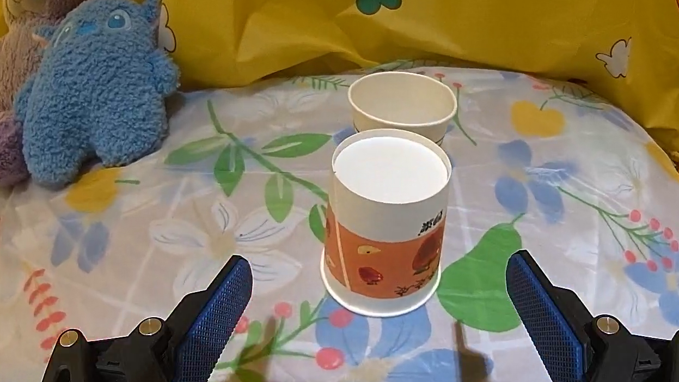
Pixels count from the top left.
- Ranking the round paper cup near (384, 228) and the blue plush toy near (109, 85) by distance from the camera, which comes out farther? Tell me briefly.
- That would be the blue plush toy.
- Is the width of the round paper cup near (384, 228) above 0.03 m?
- yes
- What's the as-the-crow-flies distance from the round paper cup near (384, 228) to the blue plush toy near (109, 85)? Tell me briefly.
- Close to 0.275 m.
